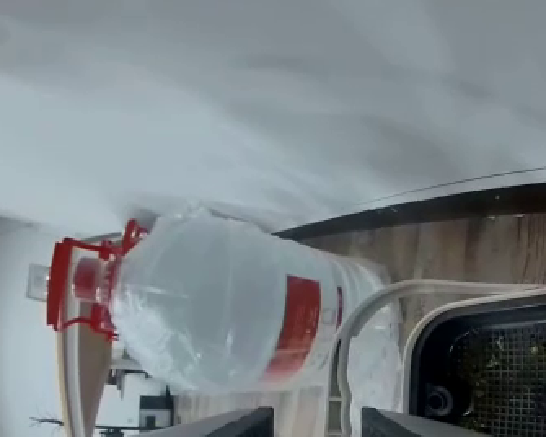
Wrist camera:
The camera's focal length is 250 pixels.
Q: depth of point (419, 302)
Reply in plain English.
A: About 38.5 cm from the camera.
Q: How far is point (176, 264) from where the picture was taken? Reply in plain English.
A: I'd say 29.1 cm.
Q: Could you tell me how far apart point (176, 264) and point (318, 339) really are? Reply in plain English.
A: About 22.0 cm.
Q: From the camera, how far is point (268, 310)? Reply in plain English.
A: About 29.7 cm.
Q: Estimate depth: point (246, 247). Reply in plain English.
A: It's roughly 32.8 cm from the lens.
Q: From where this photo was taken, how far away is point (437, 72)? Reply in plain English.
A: Around 18.0 cm.
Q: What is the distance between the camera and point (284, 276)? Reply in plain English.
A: That's 32.7 cm.
